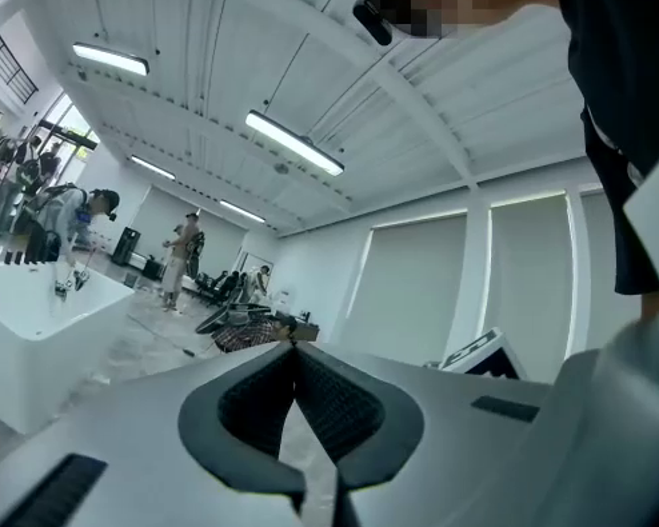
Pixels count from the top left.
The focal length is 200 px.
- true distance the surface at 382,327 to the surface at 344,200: 2.1m
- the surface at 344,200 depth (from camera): 3.3m
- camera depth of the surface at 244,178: 3.5m
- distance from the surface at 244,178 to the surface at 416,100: 3.3m
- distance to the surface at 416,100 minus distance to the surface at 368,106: -0.3m
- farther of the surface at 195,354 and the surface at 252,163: The surface at 252,163
